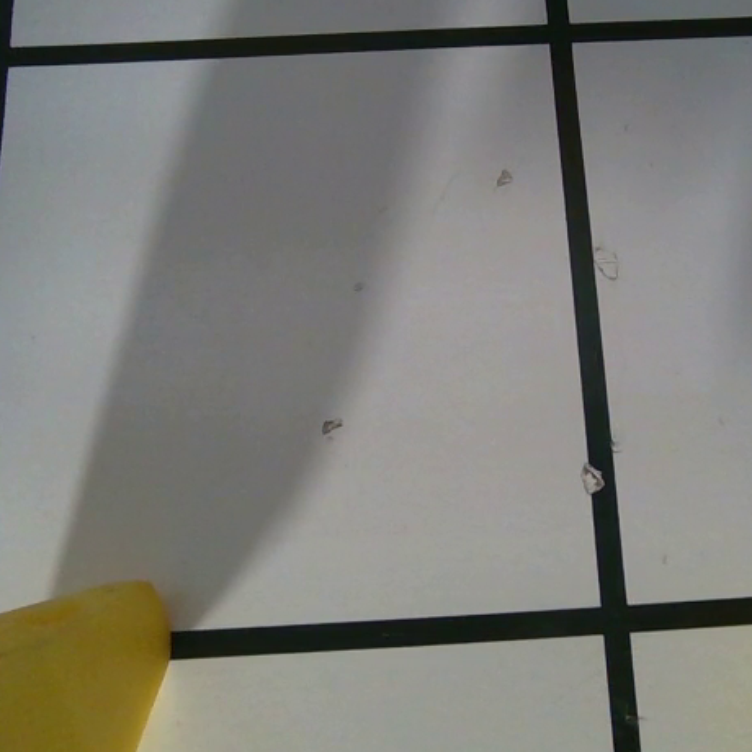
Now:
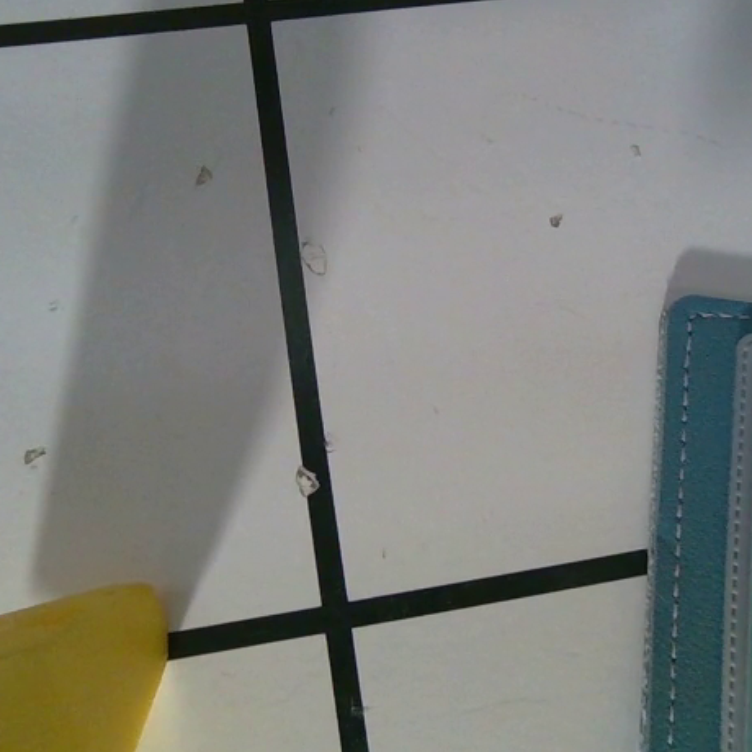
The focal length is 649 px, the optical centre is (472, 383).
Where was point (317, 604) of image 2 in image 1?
[596, 604]
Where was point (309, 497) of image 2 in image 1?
[593, 495]
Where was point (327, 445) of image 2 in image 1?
[614, 445]
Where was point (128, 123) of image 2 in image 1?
[436, 126]
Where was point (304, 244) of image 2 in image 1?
[598, 249]
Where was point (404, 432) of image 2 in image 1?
[689, 439]
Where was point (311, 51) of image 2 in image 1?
[608, 72]
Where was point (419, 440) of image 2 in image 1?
[703, 449]
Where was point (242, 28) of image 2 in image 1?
[545, 47]
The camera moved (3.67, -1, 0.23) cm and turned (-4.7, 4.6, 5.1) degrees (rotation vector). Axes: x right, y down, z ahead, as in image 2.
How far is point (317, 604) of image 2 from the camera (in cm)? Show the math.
In image 1: (596, 604)
Lens distortion: small
With the camera's turn undone = (596, 604) rotated by (4.7, -4.6, -5.1) degrees = (557, 535)
Disparity in x = 557 - 317 = 240 px
Pixels from centre = 557 - 472 = 85 px
Depth = (focal length * move right - pixels from centre * move ahead) / disparity = (649 * 3.67 - 85 * 0.23) / 240 = (2381.83 - 19.55) / 240 = 2362.28 / 240 = 9.8 cm
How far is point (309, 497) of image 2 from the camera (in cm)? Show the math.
In image 1: (593, 495)
Lens distortion: small
With the camera's turn undone = (593, 495) rotated by (4.7, -4.6, -5.1) degrees = (546, 431)
Disparity in x = 546 - 309 = 237 px
Pixels from centre = 546 - 472 = 74 px
Depth = (focal length * move right - pixels from centre * move ahead) / disparity = (649 * 3.67 - 74 * 0.23) / 237 = (2381.83 - 17.02) / 237 = 2364.81 / 237 = 10.0 cm
